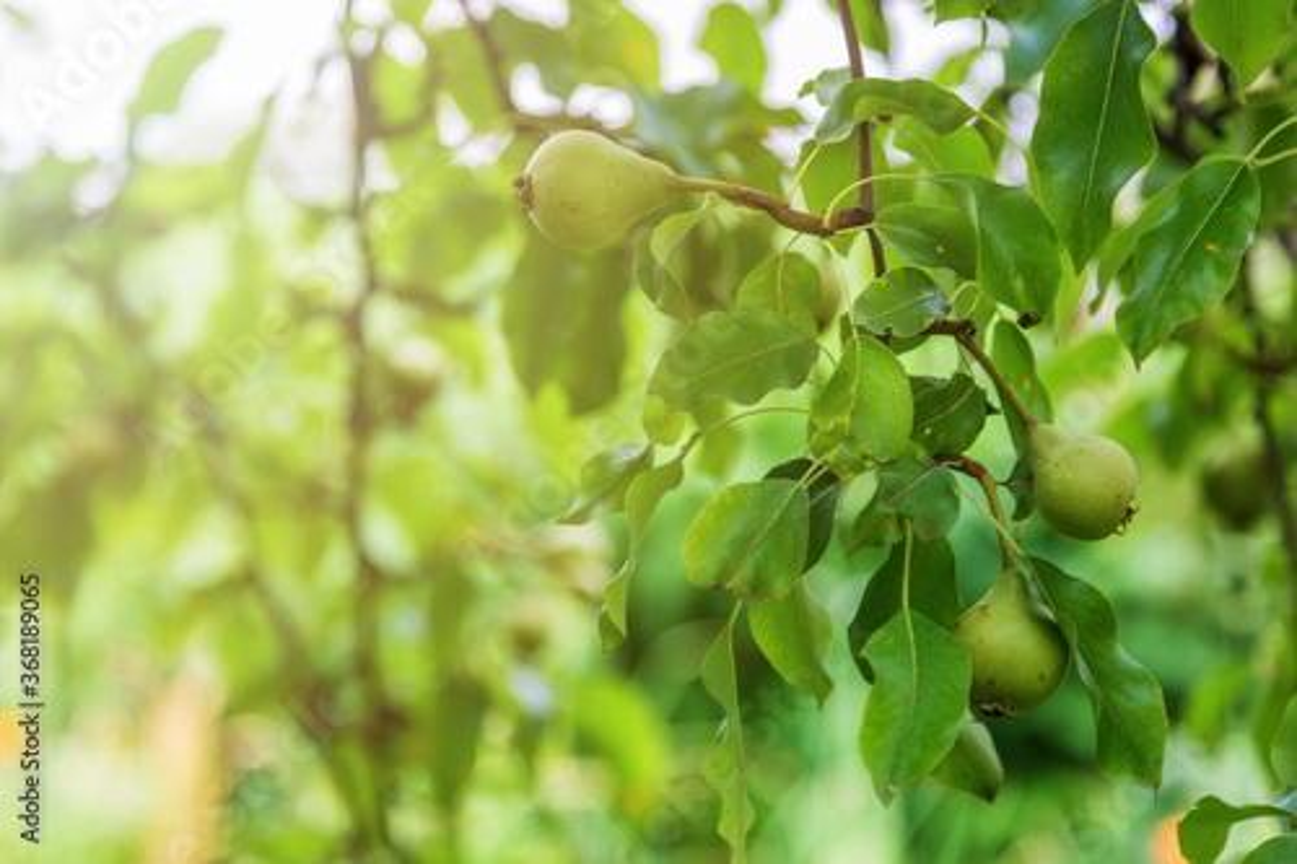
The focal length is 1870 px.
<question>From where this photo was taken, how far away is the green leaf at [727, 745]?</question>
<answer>Approximately 0.570 metres.</answer>
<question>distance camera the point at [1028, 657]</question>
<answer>Approximately 0.549 metres.</answer>
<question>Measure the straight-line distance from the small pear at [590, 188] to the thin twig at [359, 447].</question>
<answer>Approximately 0.545 metres.</answer>
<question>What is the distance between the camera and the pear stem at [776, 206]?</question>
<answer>Approximately 0.555 metres.</answer>
